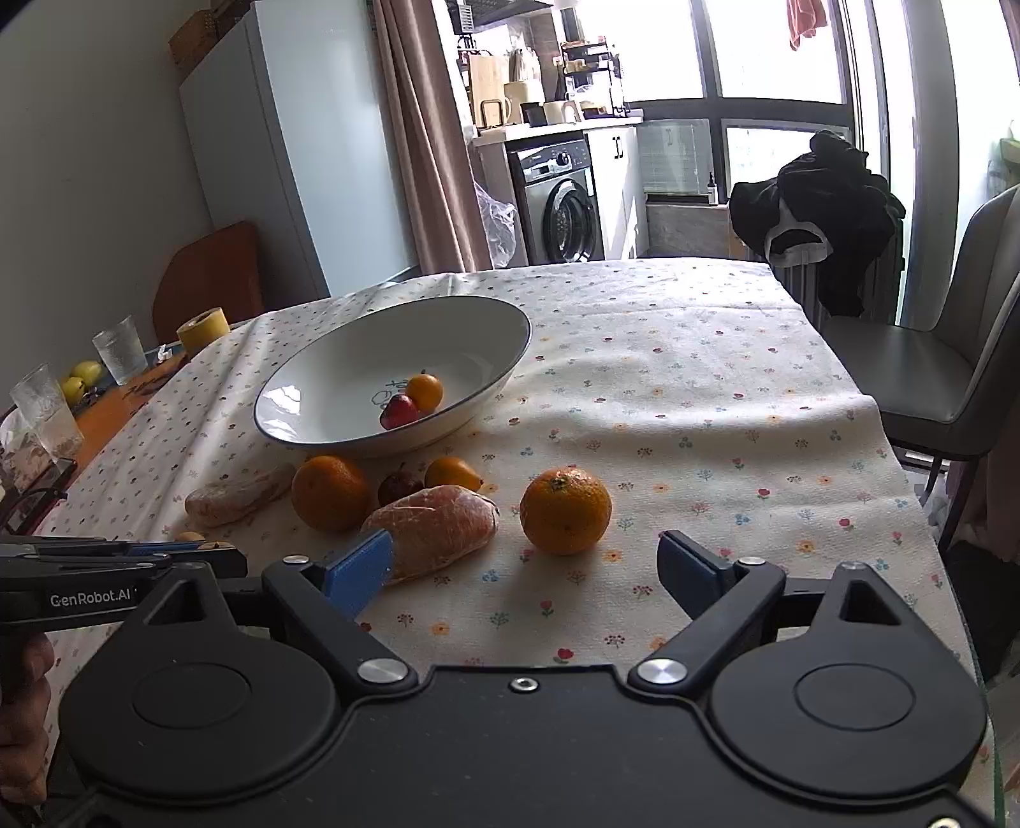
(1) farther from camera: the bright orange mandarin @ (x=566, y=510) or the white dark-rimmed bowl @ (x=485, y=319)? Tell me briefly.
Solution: The more distant is the white dark-rimmed bowl.
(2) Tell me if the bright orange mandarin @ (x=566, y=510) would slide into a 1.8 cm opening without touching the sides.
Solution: no
